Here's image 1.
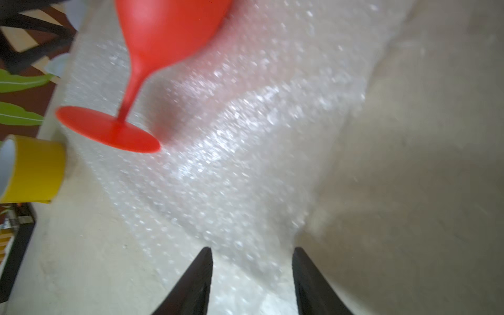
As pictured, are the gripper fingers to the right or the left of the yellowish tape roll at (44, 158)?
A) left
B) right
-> B) right
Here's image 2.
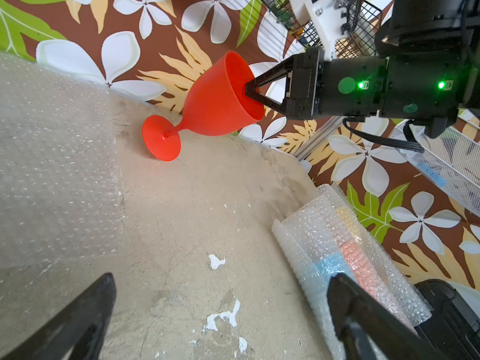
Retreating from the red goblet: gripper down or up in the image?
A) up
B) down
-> B) down
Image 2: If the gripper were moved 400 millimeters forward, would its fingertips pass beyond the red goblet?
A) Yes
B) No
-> A) Yes
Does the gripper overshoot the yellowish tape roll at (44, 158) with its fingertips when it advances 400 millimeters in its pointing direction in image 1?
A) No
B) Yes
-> B) Yes
